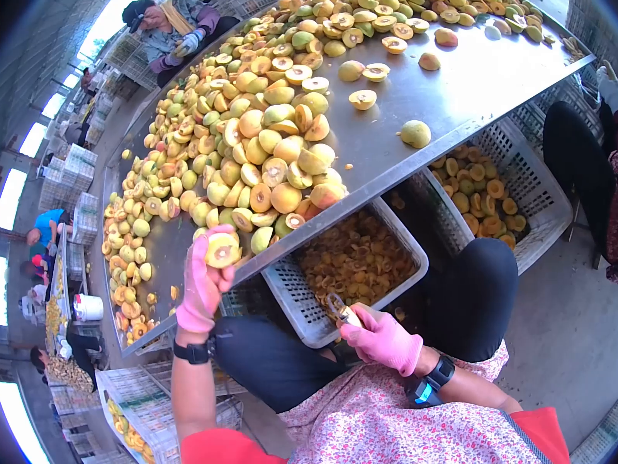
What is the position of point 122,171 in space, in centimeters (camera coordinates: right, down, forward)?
(-101.4, -33.6, 97.1)

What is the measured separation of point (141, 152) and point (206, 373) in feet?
3.365

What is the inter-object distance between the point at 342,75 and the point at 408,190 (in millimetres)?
427

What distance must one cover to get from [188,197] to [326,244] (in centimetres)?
47.8

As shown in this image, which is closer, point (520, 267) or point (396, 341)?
point (396, 341)

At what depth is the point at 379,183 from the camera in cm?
37.9

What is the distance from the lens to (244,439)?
9.31 inches

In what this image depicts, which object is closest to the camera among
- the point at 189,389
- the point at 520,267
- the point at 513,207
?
the point at 189,389

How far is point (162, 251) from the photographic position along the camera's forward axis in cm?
64.7

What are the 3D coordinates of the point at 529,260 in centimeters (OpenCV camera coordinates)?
(52.2, 6.2, 37.8)

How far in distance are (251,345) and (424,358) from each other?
1.086 feet

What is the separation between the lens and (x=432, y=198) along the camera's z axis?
2.112 ft

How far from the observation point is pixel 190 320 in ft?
1.006

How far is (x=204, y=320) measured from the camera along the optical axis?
0.319 meters

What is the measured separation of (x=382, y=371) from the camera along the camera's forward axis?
0.354m

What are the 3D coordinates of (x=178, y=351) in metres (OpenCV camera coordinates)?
(-0.210, 0.186, 0.301)

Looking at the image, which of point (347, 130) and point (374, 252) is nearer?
point (347, 130)

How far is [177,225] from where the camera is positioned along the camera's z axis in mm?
632

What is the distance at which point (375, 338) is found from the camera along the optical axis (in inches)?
12.07

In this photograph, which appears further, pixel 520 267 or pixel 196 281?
pixel 520 267

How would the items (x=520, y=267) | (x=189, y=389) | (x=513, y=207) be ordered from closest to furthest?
1. (x=189, y=389)
2. (x=520, y=267)
3. (x=513, y=207)

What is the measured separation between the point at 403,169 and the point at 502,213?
571mm

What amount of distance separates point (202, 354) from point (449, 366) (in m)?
0.384
